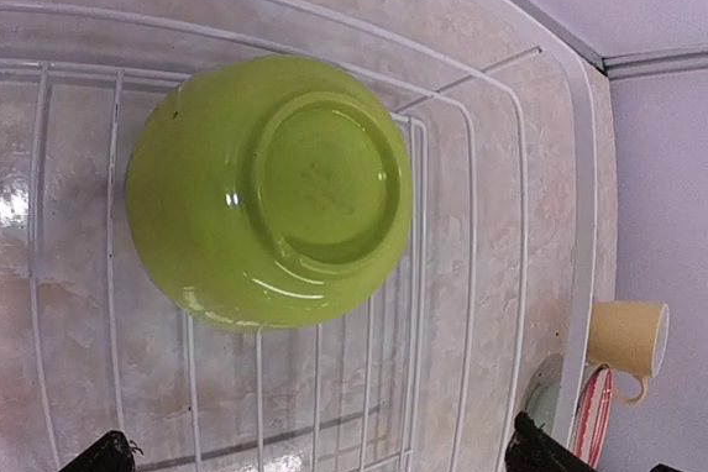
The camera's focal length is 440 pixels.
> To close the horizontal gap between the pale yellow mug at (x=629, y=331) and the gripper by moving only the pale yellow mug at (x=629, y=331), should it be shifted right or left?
Left
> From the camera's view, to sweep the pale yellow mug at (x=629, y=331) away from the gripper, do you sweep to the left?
No
